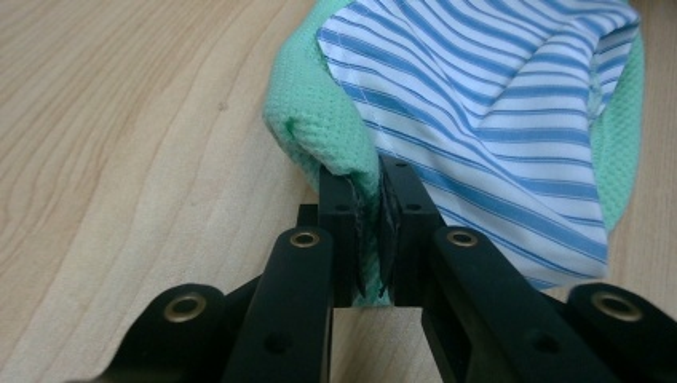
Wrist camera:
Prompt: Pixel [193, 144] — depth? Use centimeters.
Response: Depth: 13 cm.

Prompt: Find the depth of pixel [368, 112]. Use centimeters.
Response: Depth: 12 cm.

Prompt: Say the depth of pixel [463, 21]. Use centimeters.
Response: Maybe 15 cm.

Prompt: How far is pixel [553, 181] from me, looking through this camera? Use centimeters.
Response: The depth is 11 cm.

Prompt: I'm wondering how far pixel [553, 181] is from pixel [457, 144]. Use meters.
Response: Somewhere around 0.03 m.

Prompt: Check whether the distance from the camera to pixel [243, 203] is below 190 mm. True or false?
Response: True.

